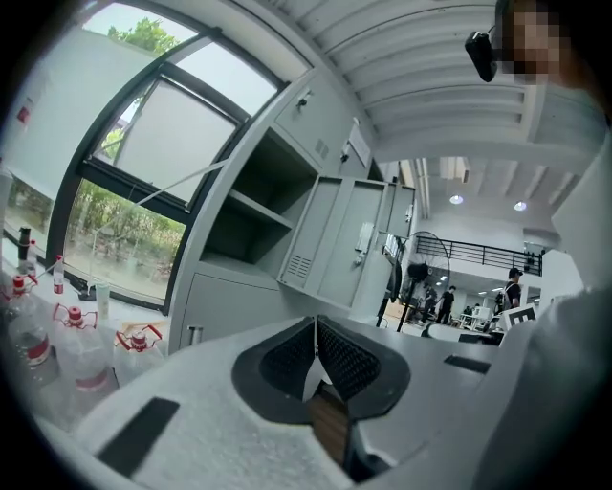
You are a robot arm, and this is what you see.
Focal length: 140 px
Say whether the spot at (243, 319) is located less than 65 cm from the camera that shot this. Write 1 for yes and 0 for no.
1

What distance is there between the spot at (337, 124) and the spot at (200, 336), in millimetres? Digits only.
934

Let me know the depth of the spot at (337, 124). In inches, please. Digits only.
21.4

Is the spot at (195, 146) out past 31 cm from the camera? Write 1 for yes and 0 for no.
1

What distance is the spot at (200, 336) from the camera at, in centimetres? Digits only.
30.1

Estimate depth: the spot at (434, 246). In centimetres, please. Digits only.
500.4

